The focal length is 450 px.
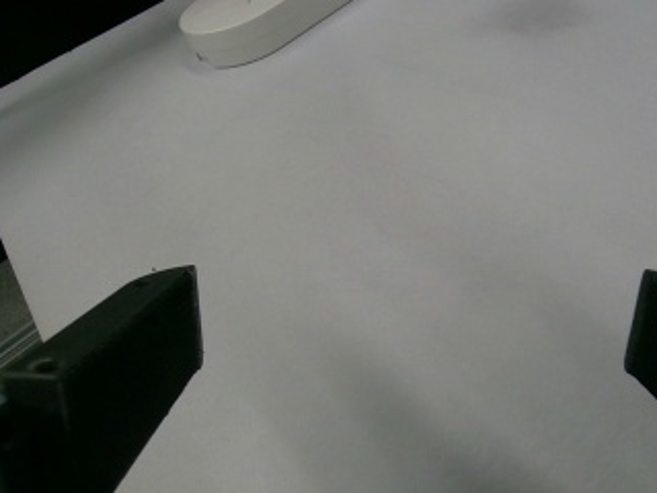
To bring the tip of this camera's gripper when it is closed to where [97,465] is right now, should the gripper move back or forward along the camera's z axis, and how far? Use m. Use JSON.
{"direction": "back", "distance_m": 0.045}

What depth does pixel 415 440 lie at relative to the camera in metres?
0.14

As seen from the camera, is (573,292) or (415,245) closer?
(573,292)

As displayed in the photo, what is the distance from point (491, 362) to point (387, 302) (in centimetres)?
4.8

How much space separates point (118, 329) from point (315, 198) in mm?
169

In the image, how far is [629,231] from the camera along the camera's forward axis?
16.2cm

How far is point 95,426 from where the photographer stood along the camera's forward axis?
2.59 inches

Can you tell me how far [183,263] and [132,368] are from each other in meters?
0.17

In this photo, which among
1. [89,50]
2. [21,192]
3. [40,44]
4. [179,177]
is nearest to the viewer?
[179,177]

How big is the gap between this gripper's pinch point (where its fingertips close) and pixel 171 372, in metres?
0.06

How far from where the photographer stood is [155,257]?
0.812 feet

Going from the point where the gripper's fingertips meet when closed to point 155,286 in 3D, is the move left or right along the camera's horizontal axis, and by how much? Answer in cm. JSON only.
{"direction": "left", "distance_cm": 5.1}

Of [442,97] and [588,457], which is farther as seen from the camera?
[442,97]

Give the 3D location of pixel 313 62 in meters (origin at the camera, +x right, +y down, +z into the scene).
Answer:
(-0.010, -0.133, 0.324)

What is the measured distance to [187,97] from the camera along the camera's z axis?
1.157 feet

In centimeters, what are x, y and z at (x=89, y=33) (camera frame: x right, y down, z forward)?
(-28.4, -25.5, 55.7)

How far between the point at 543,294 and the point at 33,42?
0.62 meters

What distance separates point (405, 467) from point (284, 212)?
13.8 cm

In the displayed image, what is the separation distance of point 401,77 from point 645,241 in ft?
0.57

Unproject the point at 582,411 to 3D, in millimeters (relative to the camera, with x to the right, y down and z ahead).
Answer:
(79, 52, 132)

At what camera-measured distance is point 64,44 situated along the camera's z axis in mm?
553

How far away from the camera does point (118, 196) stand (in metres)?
0.30

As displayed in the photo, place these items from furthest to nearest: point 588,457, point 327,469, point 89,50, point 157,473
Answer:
point 89,50 → point 157,473 → point 327,469 → point 588,457

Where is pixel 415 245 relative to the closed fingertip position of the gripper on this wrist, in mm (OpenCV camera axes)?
(20, -7, 83)

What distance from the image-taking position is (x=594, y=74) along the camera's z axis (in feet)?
0.72

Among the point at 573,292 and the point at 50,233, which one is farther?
the point at 50,233

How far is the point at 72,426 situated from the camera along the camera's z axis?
0.06 metres
